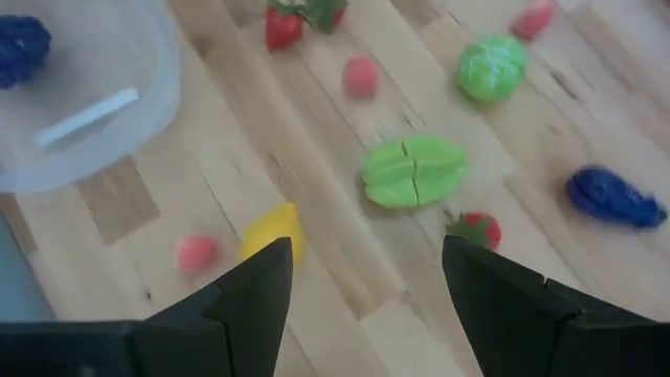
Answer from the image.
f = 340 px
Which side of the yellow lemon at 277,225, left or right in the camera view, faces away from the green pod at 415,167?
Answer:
left
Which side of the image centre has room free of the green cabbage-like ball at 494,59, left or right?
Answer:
left
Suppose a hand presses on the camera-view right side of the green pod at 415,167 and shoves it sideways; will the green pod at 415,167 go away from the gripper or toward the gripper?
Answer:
toward the gripper
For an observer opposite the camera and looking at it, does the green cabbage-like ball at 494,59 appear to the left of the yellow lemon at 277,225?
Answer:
yes
